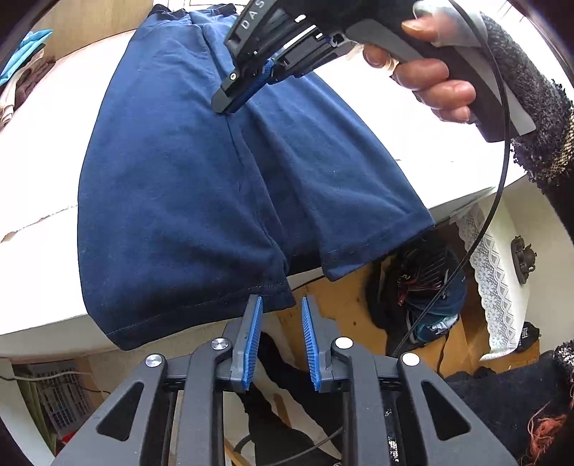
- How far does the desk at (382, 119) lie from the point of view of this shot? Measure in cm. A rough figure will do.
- 28 cm
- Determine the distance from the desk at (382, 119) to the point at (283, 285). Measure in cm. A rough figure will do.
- 30 cm
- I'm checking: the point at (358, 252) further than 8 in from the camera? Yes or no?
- No
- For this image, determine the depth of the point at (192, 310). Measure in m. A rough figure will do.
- 0.12 m
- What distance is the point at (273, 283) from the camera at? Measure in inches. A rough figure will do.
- 5 in
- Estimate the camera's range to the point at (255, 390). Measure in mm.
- 571 mm
